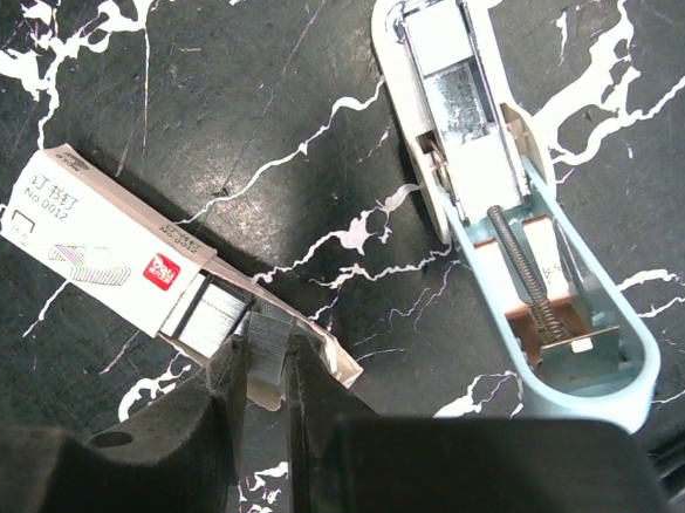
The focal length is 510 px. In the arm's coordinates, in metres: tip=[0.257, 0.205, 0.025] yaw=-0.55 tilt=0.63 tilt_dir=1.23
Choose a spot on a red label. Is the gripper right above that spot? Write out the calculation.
Red label: at (161, 273)
Spot straight below the gripper: (266, 341)
Error right in the picture: about -0.027 m
Error up in the picture: about 0.022 m
Picture right, in the arm's axes = (cos(yaw), sin(yaw)) = (cos(-0.55), sin(-0.55)) = (0.853, -0.523)
Picture up, in the arm's axes = (-sin(yaw), cos(yaw)) = (0.523, 0.853)
Move = error right * picture right + error up * picture up = -0.027 * (0.853, -0.523) + 0.022 * (0.523, 0.853) = (-0.012, 0.033) m
Target = tip + move = (0.257, 0.205) + (-0.012, 0.033) = (0.245, 0.238) m
Length of the move = sqrt((-0.012)^2 + 0.033^2) = 0.035 m
Lined up (within 0.02 m)? 0.035 >= 0.02, so no
